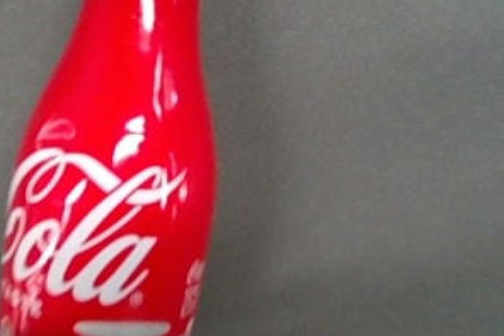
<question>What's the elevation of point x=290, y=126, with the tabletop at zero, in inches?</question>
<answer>It's 0.0 inches up.</answer>
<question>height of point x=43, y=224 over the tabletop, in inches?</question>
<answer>Its height is 1.8 inches.</answer>
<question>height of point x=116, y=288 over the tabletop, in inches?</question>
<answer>It's 1.9 inches up.</answer>
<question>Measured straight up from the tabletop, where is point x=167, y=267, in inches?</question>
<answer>It's 1.7 inches up.</answer>
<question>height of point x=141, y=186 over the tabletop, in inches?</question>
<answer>Its height is 1.8 inches.</answer>
